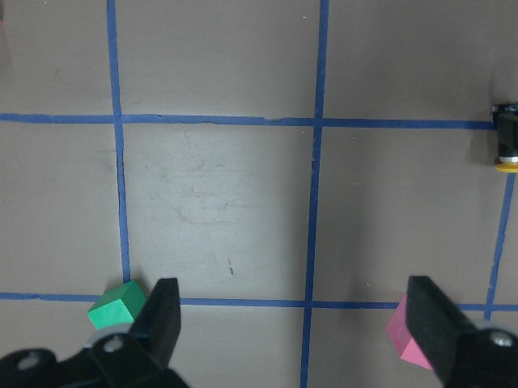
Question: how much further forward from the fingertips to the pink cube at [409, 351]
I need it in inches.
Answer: About 10.2 inches along the axis.

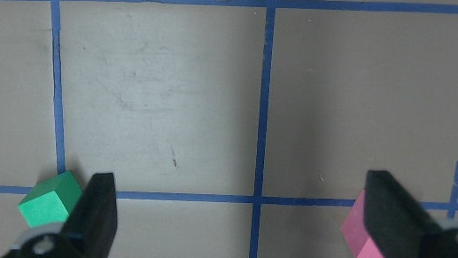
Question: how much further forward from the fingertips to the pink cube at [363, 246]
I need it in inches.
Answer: About 10.4 inches along the axis.

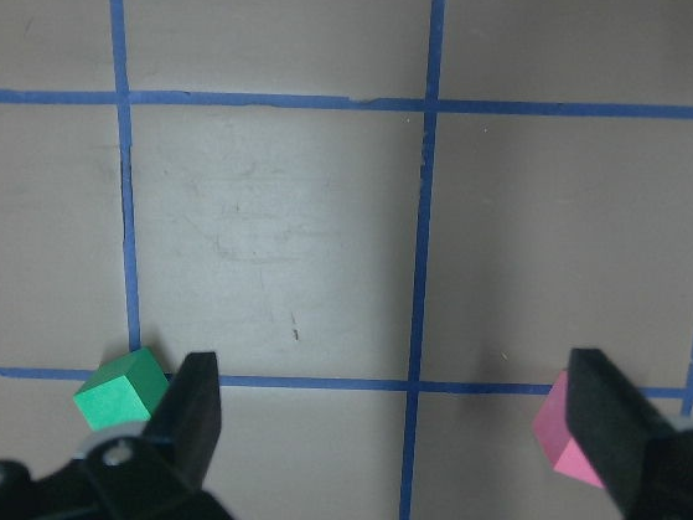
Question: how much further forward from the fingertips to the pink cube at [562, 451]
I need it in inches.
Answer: About 10.3 inches along the axis.

